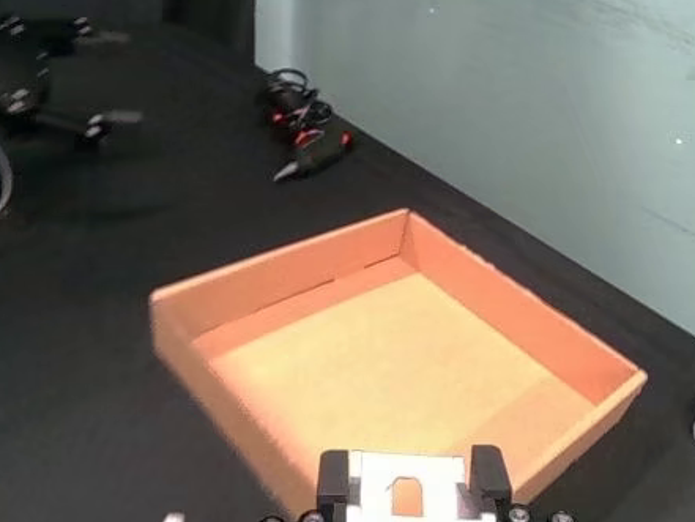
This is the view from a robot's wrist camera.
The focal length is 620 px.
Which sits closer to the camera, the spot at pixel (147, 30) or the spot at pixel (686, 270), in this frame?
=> The spot at pixel (686, 270)
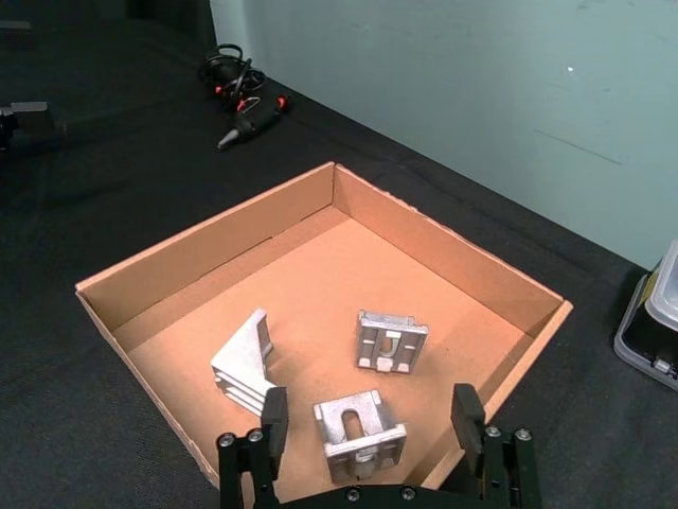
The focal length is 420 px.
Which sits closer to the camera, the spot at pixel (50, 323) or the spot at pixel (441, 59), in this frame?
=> The spot at pixel (50, 323)
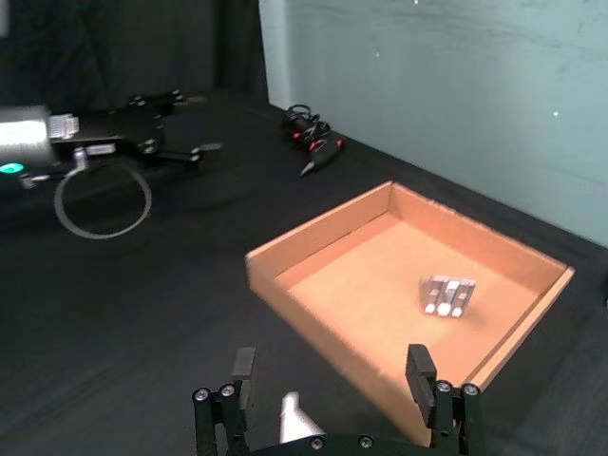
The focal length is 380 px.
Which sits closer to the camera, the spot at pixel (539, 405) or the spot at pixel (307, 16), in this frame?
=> The spot at pixel (539, 405)
